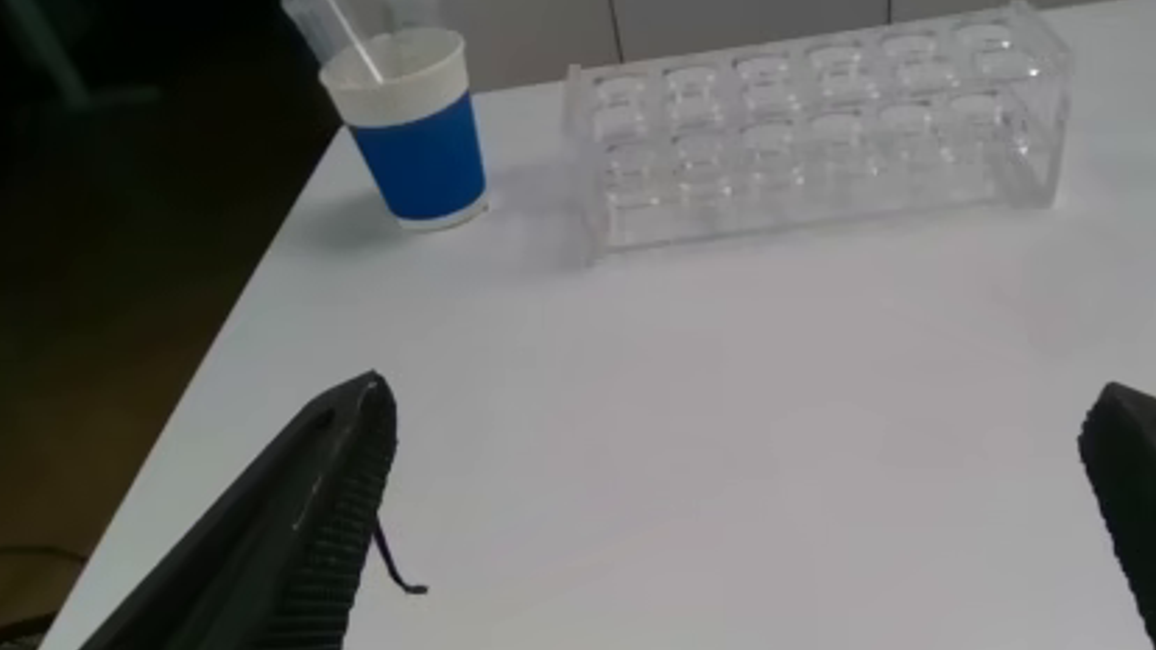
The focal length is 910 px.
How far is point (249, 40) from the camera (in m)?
3.30
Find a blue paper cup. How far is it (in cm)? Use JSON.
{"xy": [406, 110], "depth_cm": 46.6}
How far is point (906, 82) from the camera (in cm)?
43.4
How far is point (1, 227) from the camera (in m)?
2.50
